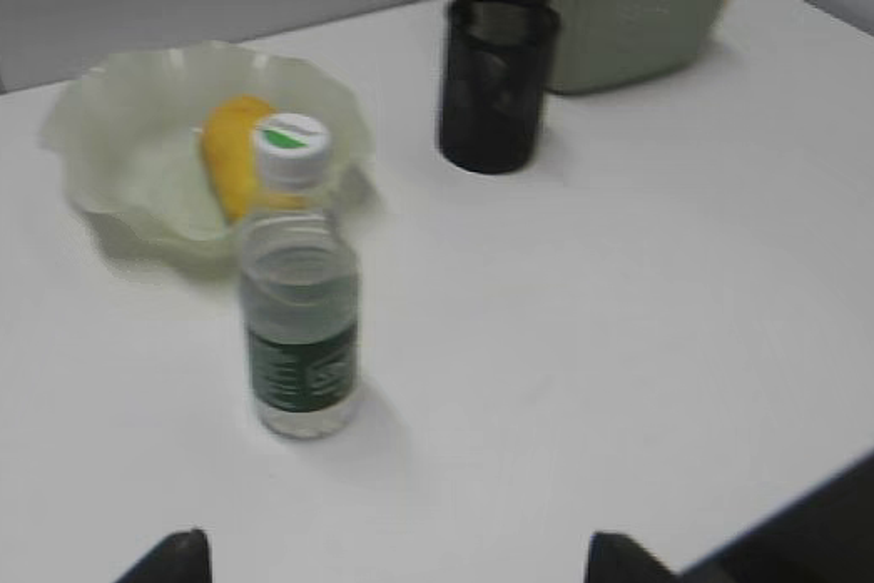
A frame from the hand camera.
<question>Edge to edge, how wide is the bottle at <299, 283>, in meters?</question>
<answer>A grasp on the bottle at <299, 283> requires a jaw opening of about 0.052 m.</answer>
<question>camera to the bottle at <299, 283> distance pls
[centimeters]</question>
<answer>In this image, the depth of the bottle at <299, 283> is roughly 35.8 cm.</answer>
